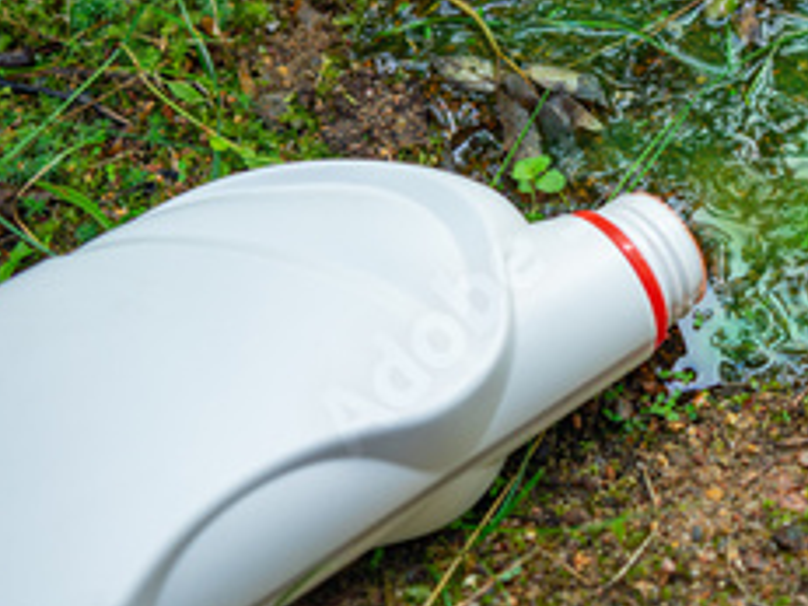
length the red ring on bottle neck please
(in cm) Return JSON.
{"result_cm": 4}
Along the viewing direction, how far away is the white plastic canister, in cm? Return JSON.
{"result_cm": 31}
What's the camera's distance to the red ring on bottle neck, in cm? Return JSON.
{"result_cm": 36}
